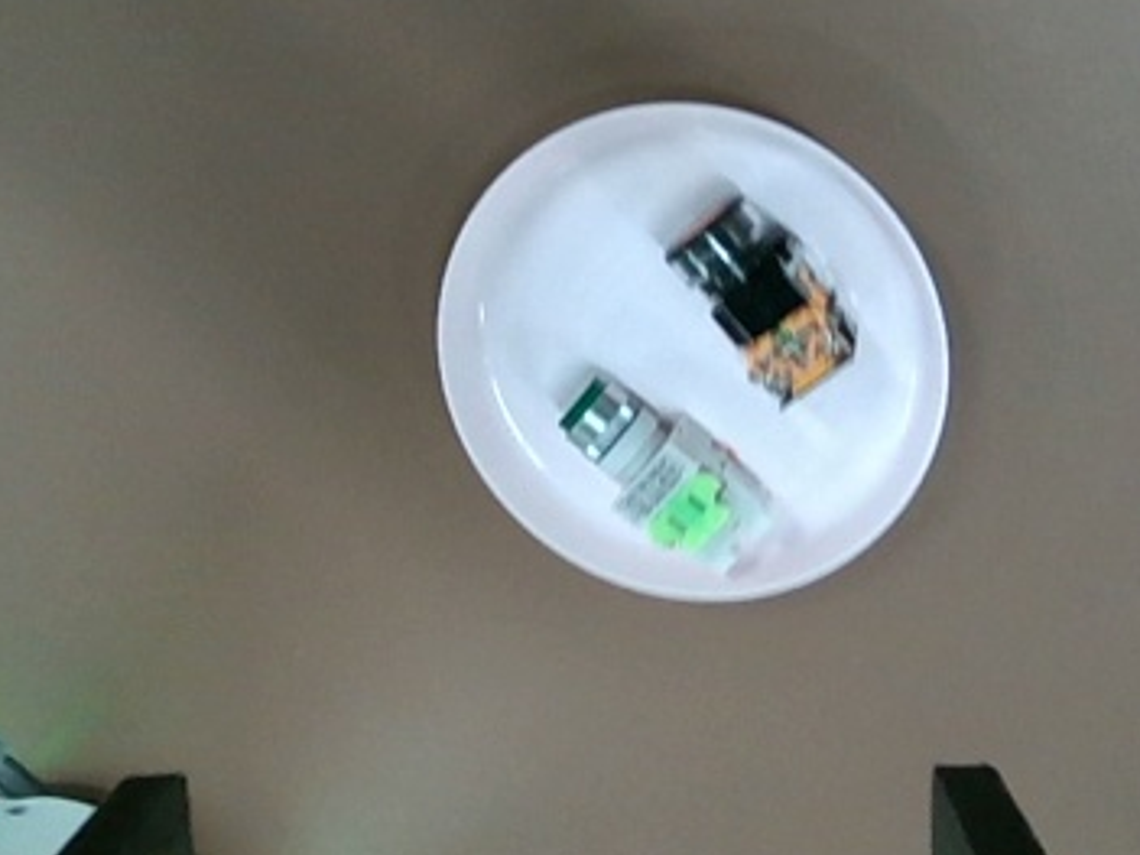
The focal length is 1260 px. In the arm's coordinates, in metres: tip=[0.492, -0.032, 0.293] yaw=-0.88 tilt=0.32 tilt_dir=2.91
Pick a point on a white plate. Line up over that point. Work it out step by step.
White plate: pixel (560, 287)
Going straight down, the gripper lands at: (819, 258)
Offset right in the picture ~ -0.094 m
Offset up in the picture ~ -0.017 m
Picture right, in the arm's axes = (cos(yaw), sin(yaw)) = (cos(-0.88), sin(-0.88)) = (0.637, -0.771)
Picture up, in the arm's axes = (-sin(yaw), cos(yaw)) = (0.771, 0.637)
Move = offset right * picture right + offset up * picture up = -0.094 * (0.637, -0.771) + (-0.017) * (0.771, 0.637) = (-0.073, 0.062) m
Target = tip + move = (0.492, -0.032) + (-0.073, 0.062) = (0.419, 0.030) m
Length of the move = sqrt((-0.073)**2 + 0.062**2) = 0.096 m
Lined up to begin with (within 0.02 m)? 0.096 >= 0.02, so no
